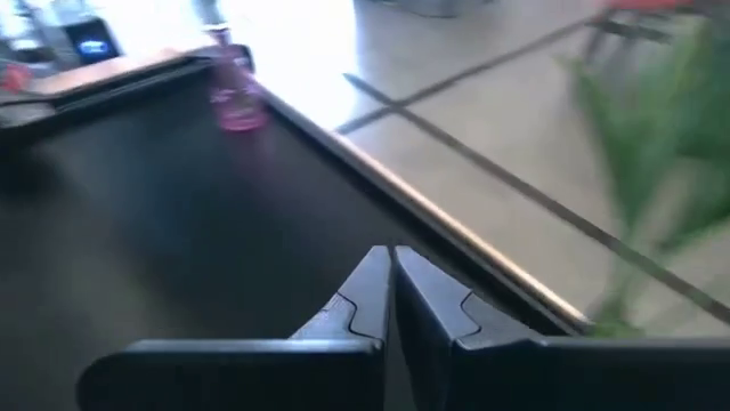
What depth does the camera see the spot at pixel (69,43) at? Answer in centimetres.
Looks like 173.9 cm.

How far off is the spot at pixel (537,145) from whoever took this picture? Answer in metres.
The depth is 1.882 m.

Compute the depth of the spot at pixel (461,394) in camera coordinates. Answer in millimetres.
About 58 mm from the camera.

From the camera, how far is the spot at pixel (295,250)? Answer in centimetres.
About 40.9 cm.

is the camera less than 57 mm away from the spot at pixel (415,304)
No.

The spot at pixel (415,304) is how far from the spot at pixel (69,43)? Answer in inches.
That's roughly 90.9 in.

